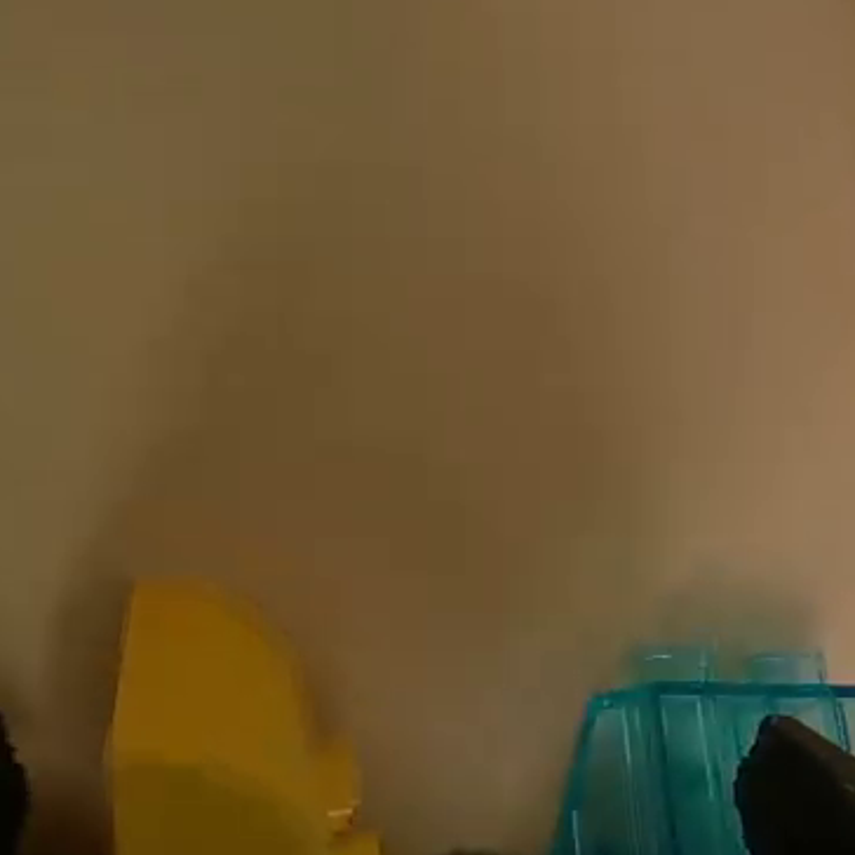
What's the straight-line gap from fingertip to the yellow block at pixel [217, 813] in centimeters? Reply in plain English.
The yellow block at pixel [217, 813] is located 2.3 cm from the end effector's fingertips.
